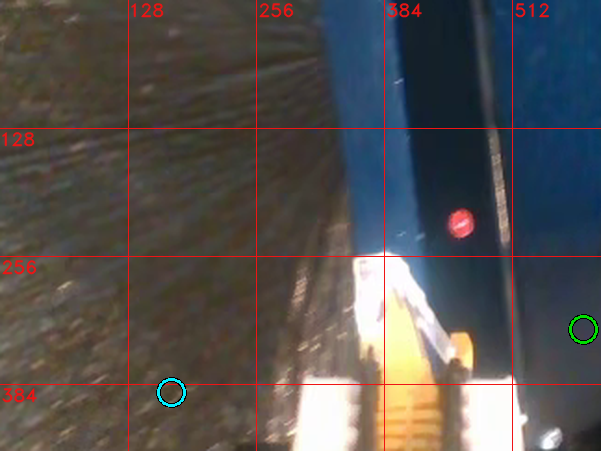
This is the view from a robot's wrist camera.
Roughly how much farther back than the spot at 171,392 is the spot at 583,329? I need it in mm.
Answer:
About 198 millimetres further away.
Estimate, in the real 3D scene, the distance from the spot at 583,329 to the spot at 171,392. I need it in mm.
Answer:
Estimated: 260 millimetres.
